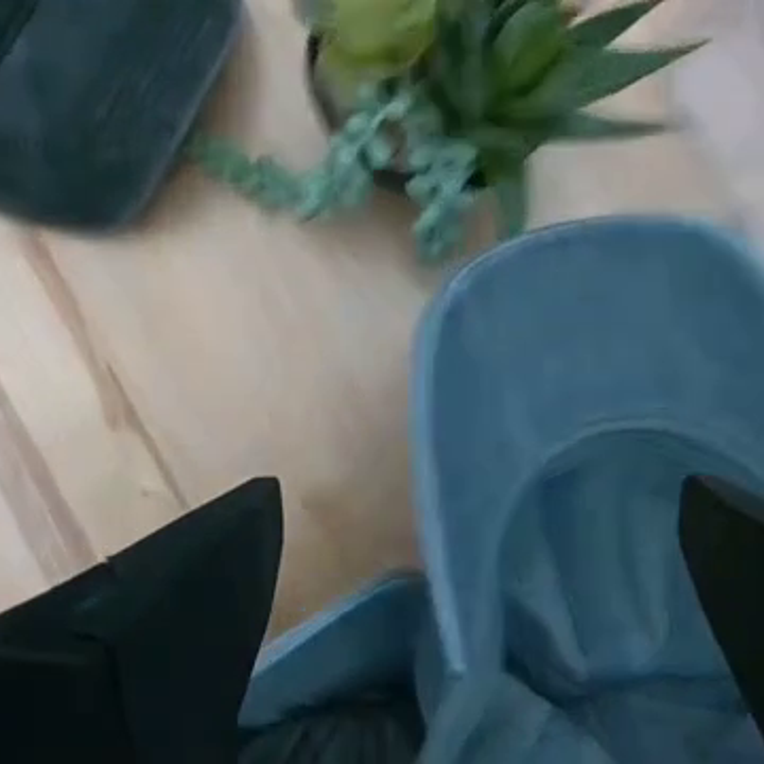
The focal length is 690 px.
> The small potted succulent at [453, 81]: how far in front of the fingers, along the direction the hand points? No need to be exact.
16 cm more.
> Left or right: where is the hat at [28, 96] relative to the jaws?
Left for the hat at [28, 96].
> How far is it, along the gripper's heading, from the fingertips to the hat at [28, 96]? No need to be exact.
21 cm more.
